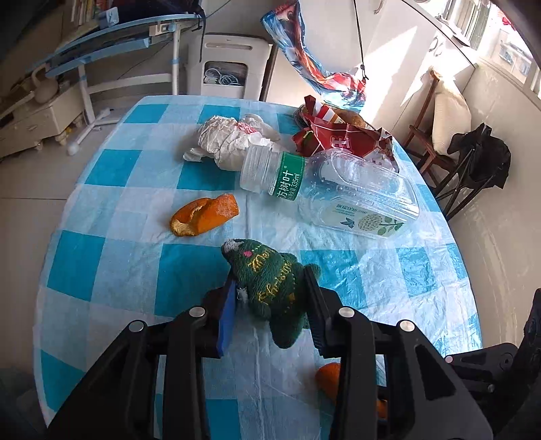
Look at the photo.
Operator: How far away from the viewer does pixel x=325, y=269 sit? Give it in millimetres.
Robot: The estimated depth of pixel x=325, y=269 from the camera is 163 millimetres.
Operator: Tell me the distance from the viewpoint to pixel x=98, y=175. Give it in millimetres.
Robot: Relative to the camera, pixel x=98, y=175 sits at a depth of 161 millimetres.
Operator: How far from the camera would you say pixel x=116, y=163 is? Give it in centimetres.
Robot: The range from the camera to pixel x=116, y=163 is 17.5 centimetres.
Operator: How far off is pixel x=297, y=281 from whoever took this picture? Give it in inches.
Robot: The camera sees pixel x=297, y=281 at a depth of 4.1 inches.
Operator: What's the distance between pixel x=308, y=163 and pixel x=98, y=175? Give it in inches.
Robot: The direct distance between pixel x=308, y=163 and pixel x=98, y=175 works out to 8.3 inches.
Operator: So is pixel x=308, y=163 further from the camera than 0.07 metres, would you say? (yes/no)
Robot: yes
